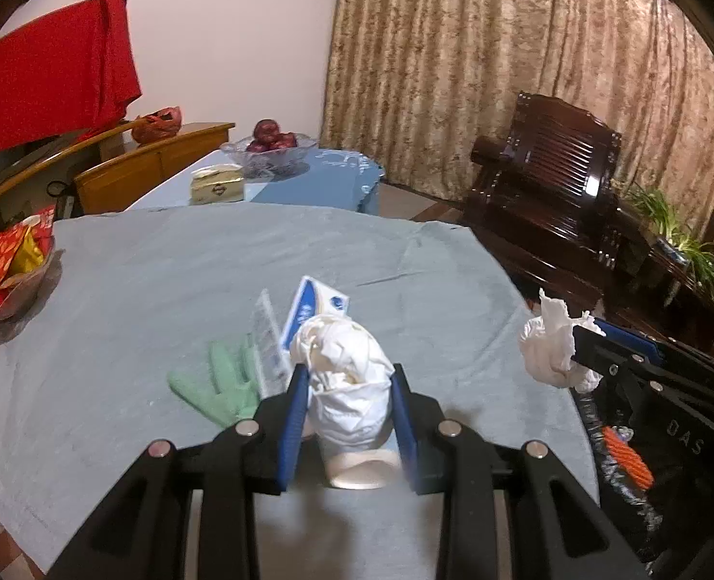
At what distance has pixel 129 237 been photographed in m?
0.45

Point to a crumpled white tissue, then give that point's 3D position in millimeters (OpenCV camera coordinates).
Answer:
(344,370), at (-4, 30, 107)

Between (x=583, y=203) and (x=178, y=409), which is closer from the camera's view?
(x=178, y=409)

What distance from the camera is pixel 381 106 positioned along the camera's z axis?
198.4 centimetres

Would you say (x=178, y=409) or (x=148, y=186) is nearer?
(x=178, y=409)

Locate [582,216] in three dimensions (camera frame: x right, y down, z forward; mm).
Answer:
(1313, -440, 1322)

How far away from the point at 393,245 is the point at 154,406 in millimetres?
399

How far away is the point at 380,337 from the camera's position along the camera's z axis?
0.32 m

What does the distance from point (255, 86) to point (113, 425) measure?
213.7 centimetres

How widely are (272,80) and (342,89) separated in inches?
25.38

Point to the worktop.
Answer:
[155,274]

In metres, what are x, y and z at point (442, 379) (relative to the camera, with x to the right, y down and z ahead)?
(0.086, 0.089, 0.279)

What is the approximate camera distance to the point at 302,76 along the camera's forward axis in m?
1.88

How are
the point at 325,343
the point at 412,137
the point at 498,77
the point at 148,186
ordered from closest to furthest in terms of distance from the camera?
the point at 325,343, the point at 148,186, the point at 498,77, the point at 412,137

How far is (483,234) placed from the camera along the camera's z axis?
1271 millimetres

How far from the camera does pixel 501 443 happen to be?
22.1 centimetres

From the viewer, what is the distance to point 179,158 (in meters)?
1.08

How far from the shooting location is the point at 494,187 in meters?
1.21

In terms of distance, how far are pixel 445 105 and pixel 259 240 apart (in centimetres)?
197.3
